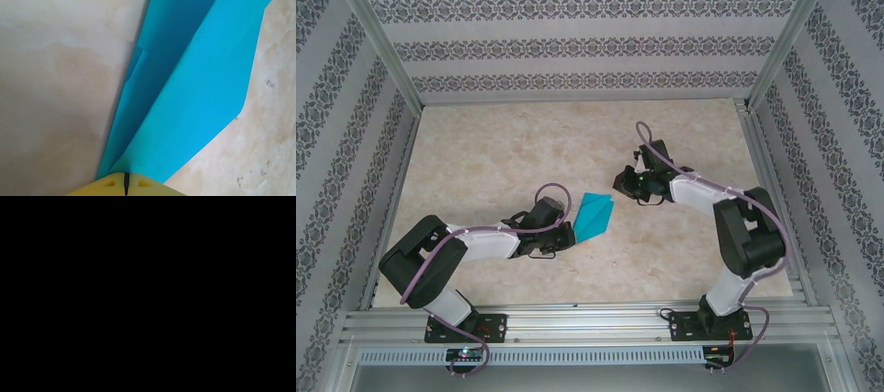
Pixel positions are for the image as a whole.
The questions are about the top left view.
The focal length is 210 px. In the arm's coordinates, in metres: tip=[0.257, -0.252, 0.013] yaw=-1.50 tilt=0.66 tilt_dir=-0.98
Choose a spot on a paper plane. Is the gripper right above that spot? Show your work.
Paper plane: at (191, 76)
Where the gripper would land: (123, 181)
Offset right in the image ≈ 0.031 m
Offset up in the image ≈ 0.049 m
Image right, in the arm's axes = (cos(yaw), sin(yaw)) = (cos(-1.50), sin(-1.50)) = (0.071, -0.997)
Image up, in the arm's axes = (-sin(yaw), cos(yaw)) = (0.997, 0.071)
Move = offset right * image right + offset up * image up = 0.031 * (0.071, -0.997) + 0.049 * (0.997, 0.071) = (0.051, -0.027) m
Goal = tip + move = (0.257, -0.252) + (0.051, -0.027) = (0.308, -0.279) m
Distance to move = sqrt(0.051^2 + (-0.027)^2) = 0.058 m
Lined up (within 0.02 m)? 0.058 >= 0.02, so no
